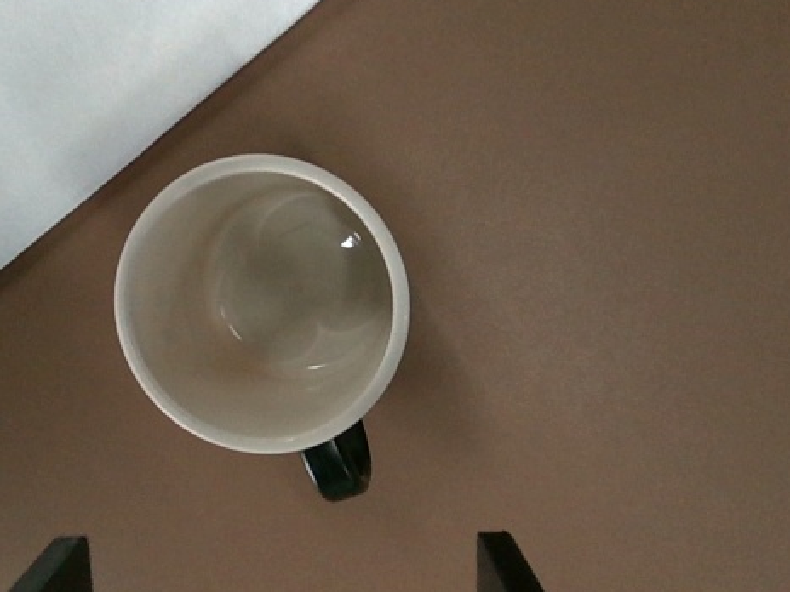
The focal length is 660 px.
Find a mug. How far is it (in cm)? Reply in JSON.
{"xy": [261, 301], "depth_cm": 29.3}
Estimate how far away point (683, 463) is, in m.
0.278
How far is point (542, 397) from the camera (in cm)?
28.2
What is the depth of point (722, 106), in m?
0.262
